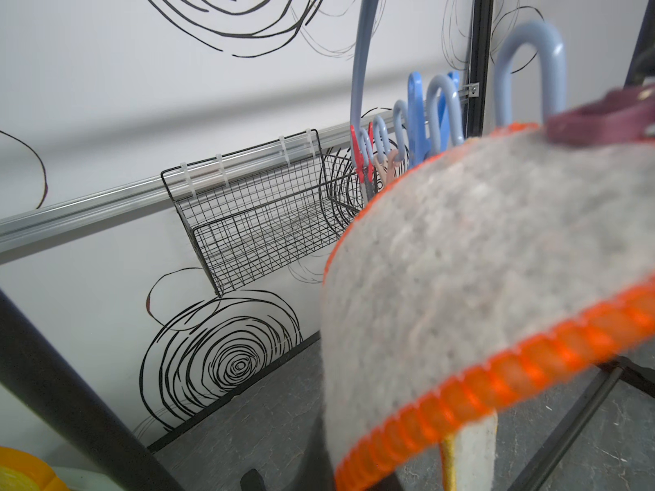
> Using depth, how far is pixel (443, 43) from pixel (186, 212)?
64.3 centimetres
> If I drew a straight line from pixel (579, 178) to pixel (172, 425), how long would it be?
70.6 centimetres
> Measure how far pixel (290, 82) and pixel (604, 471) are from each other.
70.8 centimetres
